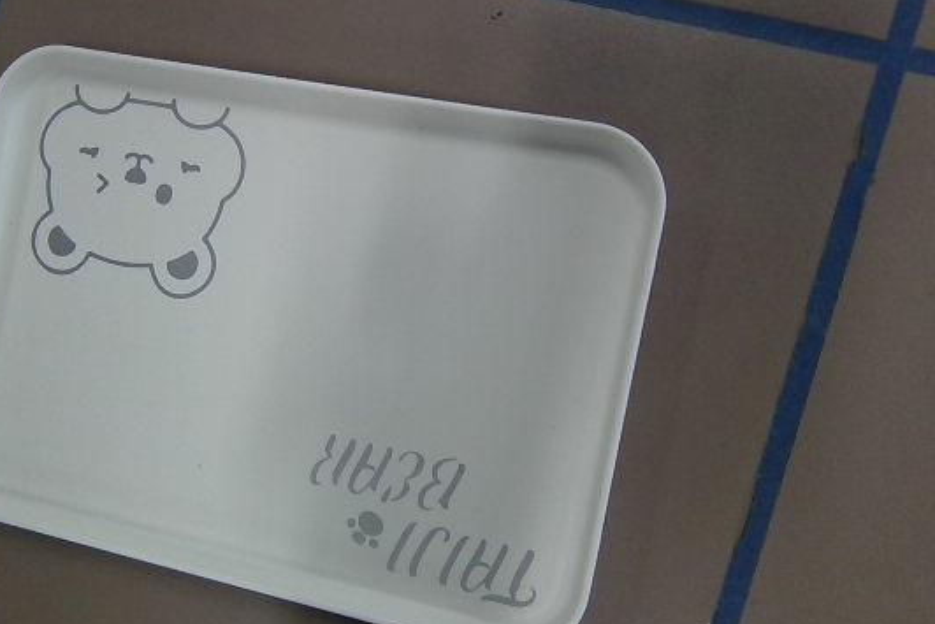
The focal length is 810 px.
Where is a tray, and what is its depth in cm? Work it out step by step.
Location: (292, 340)
Edges: (244, 586), (340, 88)
Apparent size = √((340 − 244)² + (586 − 88)²) = 507 px
Real size ≈ 22.4 cm
Depth = focal length × real size / apparent size = 810 × 22.4 / 507 = 35.8 cm
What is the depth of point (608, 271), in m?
0.34
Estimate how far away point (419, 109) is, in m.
0.35
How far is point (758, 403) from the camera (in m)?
0.33
